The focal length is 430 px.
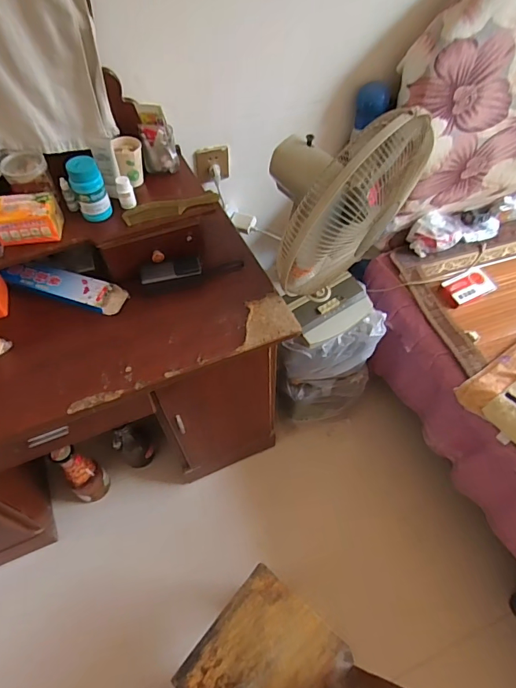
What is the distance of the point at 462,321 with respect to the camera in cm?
118.9

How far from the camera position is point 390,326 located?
4.269 feet

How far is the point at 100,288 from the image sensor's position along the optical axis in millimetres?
921

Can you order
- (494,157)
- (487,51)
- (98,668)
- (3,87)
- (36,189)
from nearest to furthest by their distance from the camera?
(3,87), (36,189), (487,51), (494,157), (98,668)

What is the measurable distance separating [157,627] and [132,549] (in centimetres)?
23.8

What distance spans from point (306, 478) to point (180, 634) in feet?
2.07

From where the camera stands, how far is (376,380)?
144.6cm

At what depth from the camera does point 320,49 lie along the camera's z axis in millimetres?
1083

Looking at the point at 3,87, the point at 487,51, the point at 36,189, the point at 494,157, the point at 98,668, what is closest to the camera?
the point at 3,87

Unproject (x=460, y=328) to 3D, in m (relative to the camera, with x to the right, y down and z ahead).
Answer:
(0.552, -0.043, 1.182)

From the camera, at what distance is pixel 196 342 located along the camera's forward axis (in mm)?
872

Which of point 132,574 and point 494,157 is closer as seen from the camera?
point 494,157

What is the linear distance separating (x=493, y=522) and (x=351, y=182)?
2.990 feet

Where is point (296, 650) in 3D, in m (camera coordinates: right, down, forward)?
(0.081, 0.642, 0.911)

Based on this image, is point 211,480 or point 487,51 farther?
point 211,480

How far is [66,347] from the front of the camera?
2.848ft

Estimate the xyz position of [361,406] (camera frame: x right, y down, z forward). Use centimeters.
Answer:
(35.8, 21.7, 149.9)

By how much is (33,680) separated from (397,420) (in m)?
1.31

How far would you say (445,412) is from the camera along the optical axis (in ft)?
3.83

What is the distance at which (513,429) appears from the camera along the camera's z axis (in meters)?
1.00

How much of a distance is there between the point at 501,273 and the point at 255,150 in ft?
2.60

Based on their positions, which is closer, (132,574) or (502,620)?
(502,620)

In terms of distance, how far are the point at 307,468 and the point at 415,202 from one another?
958 millimetres
